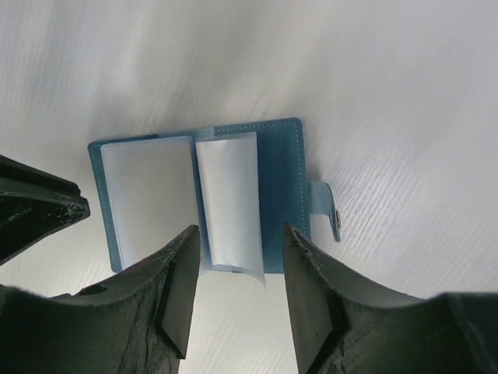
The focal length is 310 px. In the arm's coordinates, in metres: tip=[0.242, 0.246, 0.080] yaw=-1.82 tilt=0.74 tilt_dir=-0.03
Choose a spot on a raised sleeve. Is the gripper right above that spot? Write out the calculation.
Raised sleeve: at (229, 202)
Going straight down, the gripper lands at: (259, 206)
Gap right in the image ≈ -0.020 m
Gap up in the image ≈ 0.001 m
Image right, in the arm's axes = (cos(yaw), sin(yaw)) = (cos(-1.82), sin(-1.82)) = (-0.247, -0.969)
Image up, in the arm's axes = (-sin(yaw), cos(yaw)) = (0.969, -0.247)
Move = gap right × image right + gap up × image up = -0.020 × (-0.247, -0.969) + 0.001 × (0.969, -0.247) = (0.006, 0.019) m
New position = tip + move = (0.242, 0.246) + (0.006, 0.019) = (0.248, 0.265) m
Length of the move = √(0.006² + 0.019²) = 0.01992 m
Lined up (within 0.02 m)? 0.01992 < 0.02, so yes
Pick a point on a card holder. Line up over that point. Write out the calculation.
Card holder: at (280, 179)
Going straight down, the gripper lands at: (259, 206)
Gap right in the image ≈ 0.014 m
Gap up in the image ≈ 0.019 m
Image right, in the arm's axes = (cos(yaw), sin(yaw)) = (cos(-1.82), sin(-1.82)) = (-0.247, -0.969)
Image up, in the arm's axes = (-sin(yaw), cos(yaw)) = (0.969, -0.247)
Move = gap right × image right + gap up × image up = 0.014 × (-0.247, -0.969) + 0.019 × (0.969, -0.247) = (0.015, -0.018) m
New position = tip + move = (0.242, 0.246) + (0.015, -0.018) = (0.257, 0.228) m
Length of the move = √(0.015² + (-0.018)²) = 0.023 m
Already lined up (within 0.02 m)? 0.023 ≥ 0.02, so no
